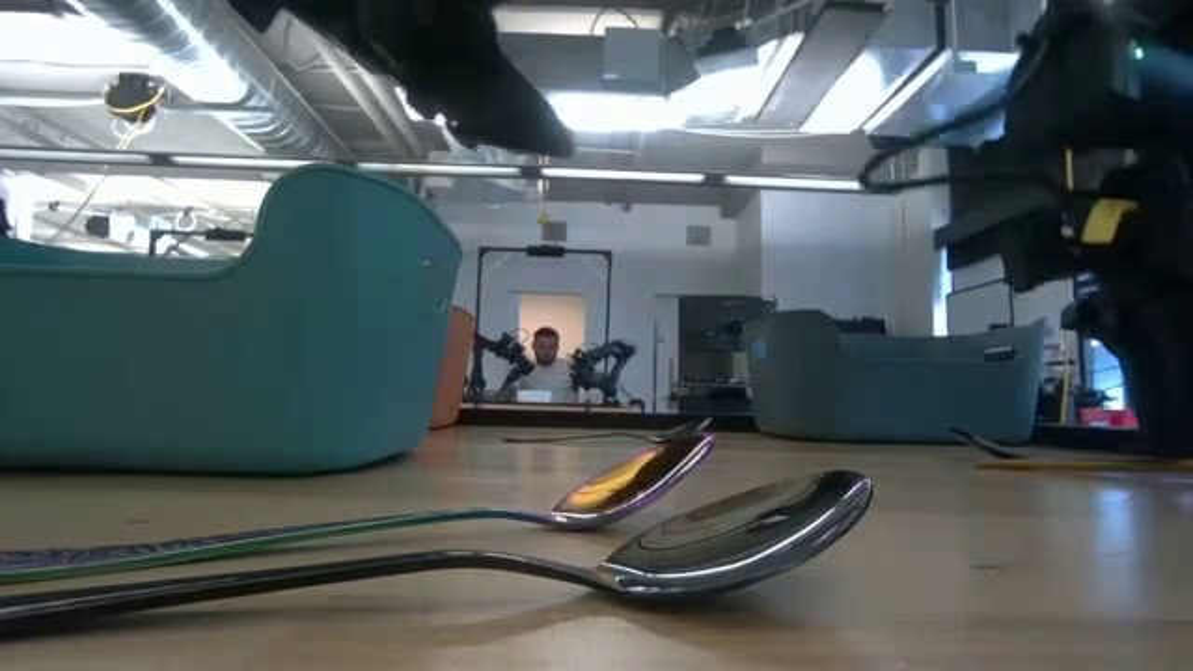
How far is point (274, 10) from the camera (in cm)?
37.9
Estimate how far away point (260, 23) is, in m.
0.375
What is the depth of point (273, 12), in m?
0.378
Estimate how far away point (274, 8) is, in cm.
37.8
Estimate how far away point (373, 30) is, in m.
0.274
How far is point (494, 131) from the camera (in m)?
0.384
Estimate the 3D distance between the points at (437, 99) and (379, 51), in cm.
5.1
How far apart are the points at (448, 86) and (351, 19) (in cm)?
6.1
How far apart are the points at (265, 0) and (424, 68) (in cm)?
12.1
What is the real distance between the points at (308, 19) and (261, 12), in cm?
3.7
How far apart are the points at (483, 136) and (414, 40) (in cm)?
6.8
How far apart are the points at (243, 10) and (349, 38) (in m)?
0.070
